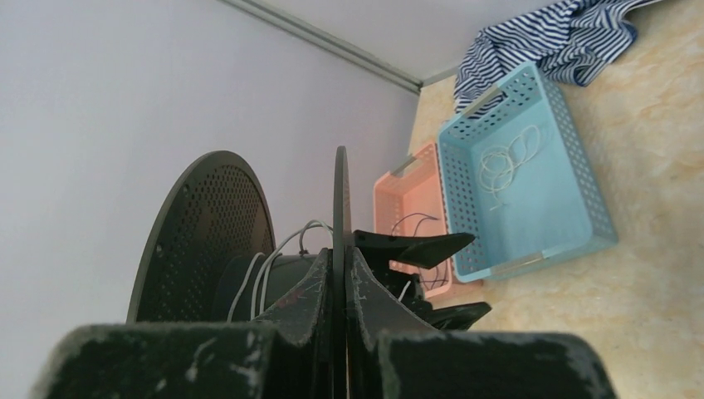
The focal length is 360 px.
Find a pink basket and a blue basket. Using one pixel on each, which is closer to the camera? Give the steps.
Pink basket: pixel (407, 189), depth ~ 84.0 cm
Blue basket: pixel (550, 226), depth ~ 52.5 cm
Compare the depths: 52.5 < 84.0
Closer to the camera: blue basket
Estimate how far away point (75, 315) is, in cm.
63.1
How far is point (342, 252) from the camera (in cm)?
12.5
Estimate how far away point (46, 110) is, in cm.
61.3
